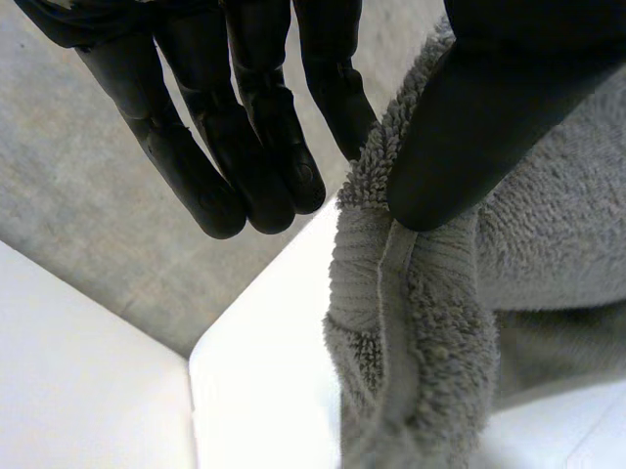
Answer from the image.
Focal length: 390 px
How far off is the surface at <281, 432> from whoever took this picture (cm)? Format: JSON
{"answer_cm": 41.1}
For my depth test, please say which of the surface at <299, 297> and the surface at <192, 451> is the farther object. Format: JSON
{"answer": "surface at <299, 297>"}
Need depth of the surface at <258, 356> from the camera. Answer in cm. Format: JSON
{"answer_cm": 53.7}
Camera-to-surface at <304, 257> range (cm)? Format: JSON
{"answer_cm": 64.9}
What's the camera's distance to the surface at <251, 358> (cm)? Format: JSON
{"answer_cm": 54.8}
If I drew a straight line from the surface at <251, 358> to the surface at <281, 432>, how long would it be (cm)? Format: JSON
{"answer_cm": 15.1}
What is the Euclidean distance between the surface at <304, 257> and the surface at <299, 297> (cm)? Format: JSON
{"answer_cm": 9.4}
